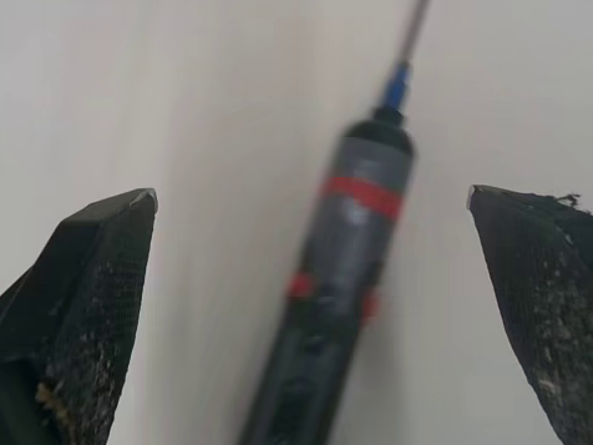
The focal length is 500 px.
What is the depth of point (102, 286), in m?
0.071
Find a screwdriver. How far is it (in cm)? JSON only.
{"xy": [330, 303], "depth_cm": 17.6}
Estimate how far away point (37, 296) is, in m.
0.063
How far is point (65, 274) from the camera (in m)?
0.065
